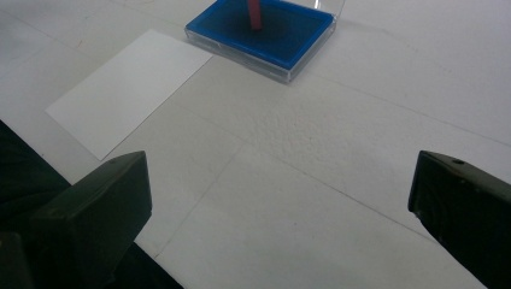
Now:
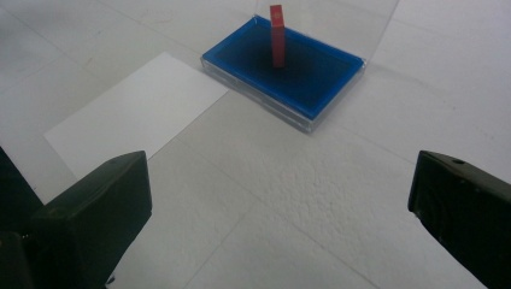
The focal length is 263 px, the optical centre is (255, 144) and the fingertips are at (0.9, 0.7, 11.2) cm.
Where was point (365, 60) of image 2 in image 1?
[335, 16]
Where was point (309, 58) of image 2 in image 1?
[283, 19]
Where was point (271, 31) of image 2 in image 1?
out of view
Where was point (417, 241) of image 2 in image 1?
[386, 159]
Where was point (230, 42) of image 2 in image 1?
[211, 12]
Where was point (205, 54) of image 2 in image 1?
[188, 24]
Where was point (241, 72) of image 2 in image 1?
[223, 37]
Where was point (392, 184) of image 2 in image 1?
[363, 117]
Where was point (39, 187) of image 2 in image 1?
[46, 153]
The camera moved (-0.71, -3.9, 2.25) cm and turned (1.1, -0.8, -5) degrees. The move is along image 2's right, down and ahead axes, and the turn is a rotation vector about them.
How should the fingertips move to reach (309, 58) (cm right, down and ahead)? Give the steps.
Match in image 1: (283, 19)
Lens distortion: small
With the camera's turn undone = (283, 19) rotated by (-1.1, 0.8, 5) degrees = (297, 28)
Disparity in y = 28 - 58 = -30 px
Pixels from centre = 28 - 144 = -116 px
Depth = (focal length * move down - pixels from centre * move ahead) / disparity = (263 * (-3.9) - (-116) * 2.25) / (-30) = (-1025.7 - (-261)) / (-30) = -764.7 / (-30) = 25.5 cm
Right of the camera = (x - centre x) * depth / focal length = (309 - 255) * 25.5 / 263 = 5.2 cm
Down from the camera = (y - centre y) * depth / focal length = (58 - 144) * 25.5 / 263 = -8.3 cm
From the fingertips = (right, down, depth) - fingertips = (5.2, -8.3, 25.5) - (0.9, 0.7, 11.2) = (4.3, -9.0, 14.3) cm
Between the fingers? no
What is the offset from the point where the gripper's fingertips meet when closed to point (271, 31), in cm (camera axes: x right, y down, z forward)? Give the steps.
Match in image 1: out of view, so can't triangulate
Depth ~ 21.5 cm
Right of the camera = (x - centre x) * depth / focal length = (271 - 255) * 21.5 / 263 = 1.3 cm
Down from the camera = (y - centre y) * depth / focal length = (31 - 144) * 21.5 / 263 = -9.2 cm
From the fingertips = (right, down, depth) - fingertips = (1.3, -9.2, 21.5) - (0.9, 0.7, 11.2) = (0.4, -9.9, 10.3) cm
Between the fingers? no
